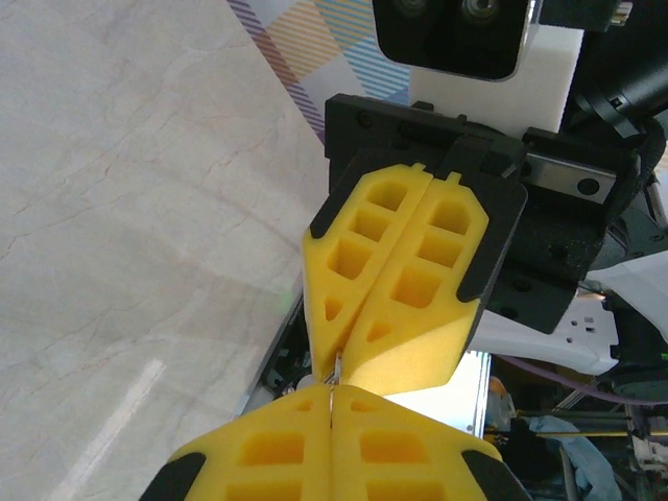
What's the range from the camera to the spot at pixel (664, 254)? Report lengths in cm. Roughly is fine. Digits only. 22
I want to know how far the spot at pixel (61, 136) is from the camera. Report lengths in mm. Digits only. 342
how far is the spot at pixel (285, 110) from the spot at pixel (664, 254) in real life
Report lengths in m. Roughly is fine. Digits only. 0.48
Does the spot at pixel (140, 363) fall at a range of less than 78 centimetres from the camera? yes
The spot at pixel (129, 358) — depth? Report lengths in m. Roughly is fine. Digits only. 0.35
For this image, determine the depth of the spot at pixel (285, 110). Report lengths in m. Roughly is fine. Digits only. 0.59
